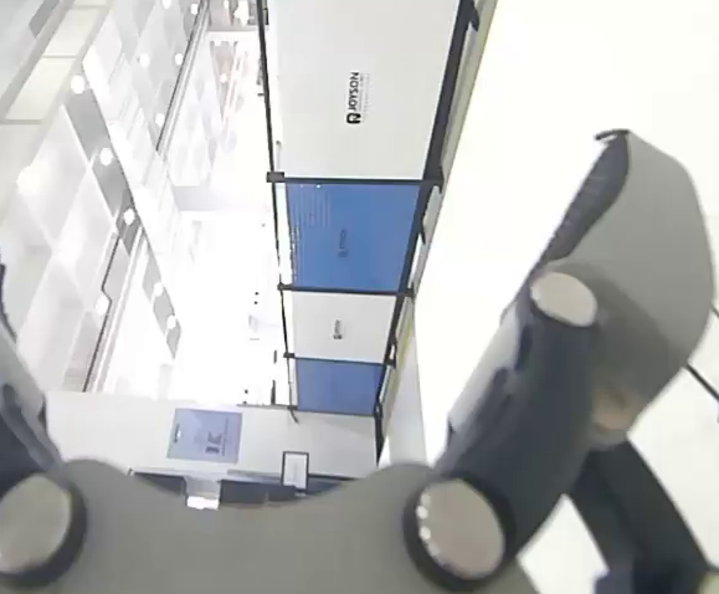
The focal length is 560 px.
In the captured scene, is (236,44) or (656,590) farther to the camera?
(236,44)

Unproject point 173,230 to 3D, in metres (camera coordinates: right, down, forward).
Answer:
(-1.849, -0.671, 5.351)

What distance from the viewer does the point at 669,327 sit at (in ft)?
0.29

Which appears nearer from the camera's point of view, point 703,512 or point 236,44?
point 703,512

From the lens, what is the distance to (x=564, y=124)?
0.37 metres

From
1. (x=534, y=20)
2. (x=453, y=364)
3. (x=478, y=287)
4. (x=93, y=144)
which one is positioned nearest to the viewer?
(x=534, y=20)

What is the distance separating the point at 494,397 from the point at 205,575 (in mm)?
39

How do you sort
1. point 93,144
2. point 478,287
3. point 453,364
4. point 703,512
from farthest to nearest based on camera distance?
point 93,144 → point 453,364 → point 478,287 → point 703,512

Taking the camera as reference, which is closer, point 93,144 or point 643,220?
point 643,220

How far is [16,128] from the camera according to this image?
3.34 metres

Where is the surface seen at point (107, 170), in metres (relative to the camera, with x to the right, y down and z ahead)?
(-2.256, -1.107, 4.624)

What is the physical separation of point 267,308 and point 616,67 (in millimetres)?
5511

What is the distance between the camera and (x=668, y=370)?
87 millimetres

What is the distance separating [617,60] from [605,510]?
10.64 inches

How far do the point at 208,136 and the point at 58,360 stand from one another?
94.29 inches

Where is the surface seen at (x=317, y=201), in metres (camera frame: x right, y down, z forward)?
(-0.251, -0.564, 3.160)

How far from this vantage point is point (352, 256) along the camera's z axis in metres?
3.63

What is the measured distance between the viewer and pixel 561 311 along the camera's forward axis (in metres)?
0.08

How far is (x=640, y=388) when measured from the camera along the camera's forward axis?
3.44 inches

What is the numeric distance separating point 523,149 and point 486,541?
16.75 inches

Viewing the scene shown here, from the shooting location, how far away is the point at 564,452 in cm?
7.8

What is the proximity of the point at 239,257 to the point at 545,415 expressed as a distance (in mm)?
5798

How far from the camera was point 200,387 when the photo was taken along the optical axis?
5589mm
